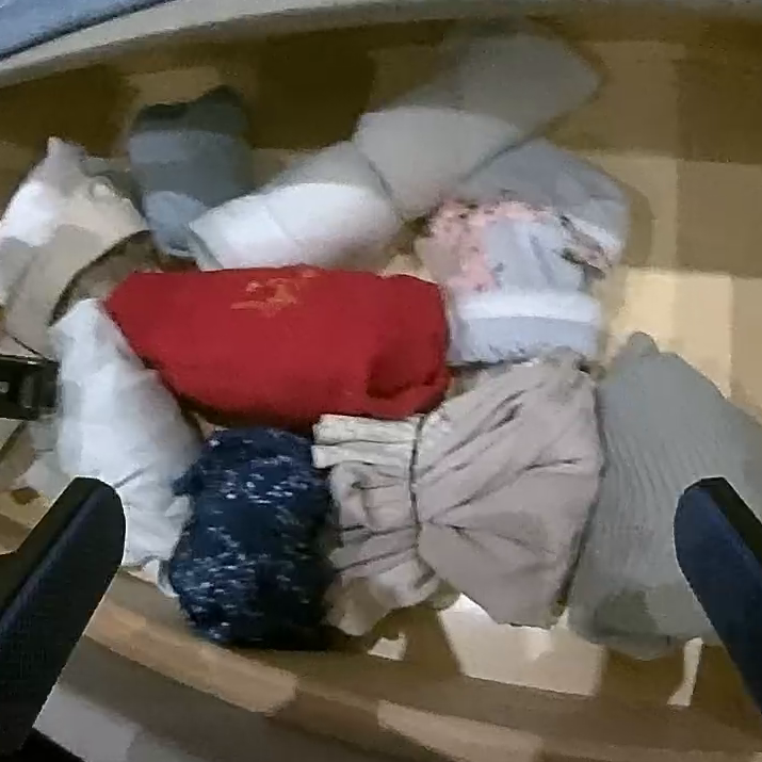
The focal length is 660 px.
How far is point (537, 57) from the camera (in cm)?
25.2
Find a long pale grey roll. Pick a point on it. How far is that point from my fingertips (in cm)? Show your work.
Where the fingertips would meet: at (407, 473), depth: about 12.9 cm
Long pale grey roll: at (470, 495), depth: about 19.5 cm
Forward = object depth - fingertip depth = 19.5 - 12.9 = 6.6 cm
Right of the fingertips: about 2.0 cm
Down from the fingertips: about 2.6 cm
Straight-line distance = sqrt(forward^2 + right^2 + down^2) = sqrt(6.6^2 + 2.0^2 + 2.6^2) = 7.4 cm
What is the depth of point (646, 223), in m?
0.251
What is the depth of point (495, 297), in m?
0.227
